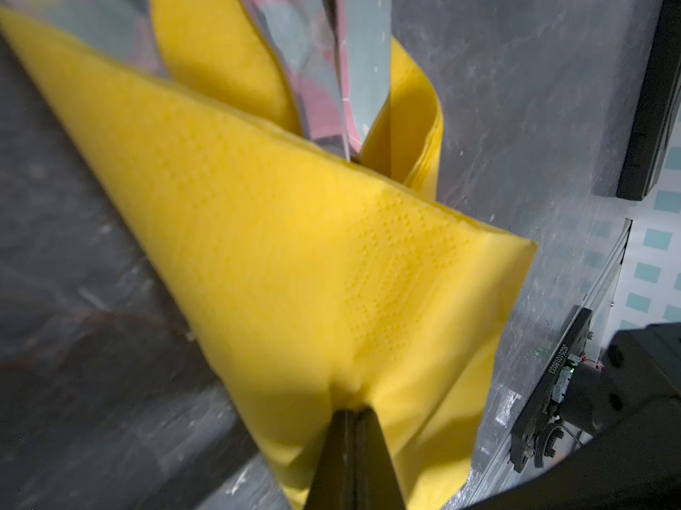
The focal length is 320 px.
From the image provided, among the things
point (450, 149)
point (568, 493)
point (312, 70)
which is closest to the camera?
point (312, 70)

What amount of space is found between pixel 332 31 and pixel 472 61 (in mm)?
71

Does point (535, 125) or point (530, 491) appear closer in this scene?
point (530, 491)

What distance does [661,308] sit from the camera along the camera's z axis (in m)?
0.515

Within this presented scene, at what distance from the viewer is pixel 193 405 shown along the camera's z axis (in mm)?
77

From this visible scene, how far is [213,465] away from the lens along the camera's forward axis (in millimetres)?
85

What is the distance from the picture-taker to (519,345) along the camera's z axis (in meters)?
0.244

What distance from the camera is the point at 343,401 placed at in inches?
3.41

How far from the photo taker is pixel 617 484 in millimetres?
84

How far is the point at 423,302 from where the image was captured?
0.271 ft

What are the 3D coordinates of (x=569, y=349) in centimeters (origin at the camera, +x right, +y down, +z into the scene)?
(24.9, 9.5, 34.0)

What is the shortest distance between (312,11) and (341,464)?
0.091m

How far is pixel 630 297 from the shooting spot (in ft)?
1.780

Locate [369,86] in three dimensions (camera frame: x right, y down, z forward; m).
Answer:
(0.007, -0.038, 0.077)

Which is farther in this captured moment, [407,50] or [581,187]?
[581,187]

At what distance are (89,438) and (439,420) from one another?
9.6cm

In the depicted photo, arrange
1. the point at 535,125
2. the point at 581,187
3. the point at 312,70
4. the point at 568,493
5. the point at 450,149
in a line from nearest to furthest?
the point at 312,70
the point at 568,493
the point at 450,149
the point at 535,125
the point at 581,187

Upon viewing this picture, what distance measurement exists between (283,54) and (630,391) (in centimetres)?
14.6

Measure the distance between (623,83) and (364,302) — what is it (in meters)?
0.337

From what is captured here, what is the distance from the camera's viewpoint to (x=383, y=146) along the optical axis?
0.273 feet

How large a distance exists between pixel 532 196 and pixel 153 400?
7.92 inches

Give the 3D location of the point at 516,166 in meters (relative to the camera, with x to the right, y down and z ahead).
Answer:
(0.091, -0.043, 0.160)

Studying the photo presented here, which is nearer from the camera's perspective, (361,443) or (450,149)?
(361,443)
